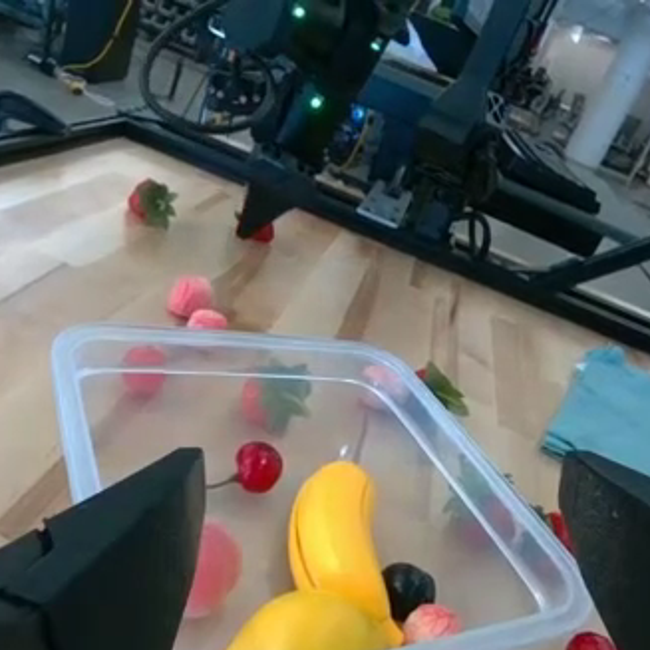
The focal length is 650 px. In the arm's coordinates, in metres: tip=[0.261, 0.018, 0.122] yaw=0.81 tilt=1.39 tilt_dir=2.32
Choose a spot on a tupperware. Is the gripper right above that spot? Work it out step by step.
Tupperware: pixel (116, 348)
Going straight down, the gripper lands: below the image
Error right in the image ≈ -0.074 m
Error up in the image ≈ 0.145 m
Image right, in the arm's axes = (cos(yaw), sin(yaw)) = (cos(0.81), sin(0.81)) = (0.689, 0.724)
Image up, in the arm's axes = (-sin(yaw), cos(yaw)) = (-0.724, 0.689)
Move = error right * image right + error up * image up = -0.074 * (0.689, 0.724) + 0.145 * (-0.724, 0.689) = (-0.156, 0.046) m
Target = tip + move = (0.261, 0.018) + (-0.156, 0.046) = (0.105, 0.064) m
Distance to move = sqrt((-0.156)^2 + 0.046^2) = 0.163 m
Lined up (within 0.02 m)? 0.163 >= 0.02, so no
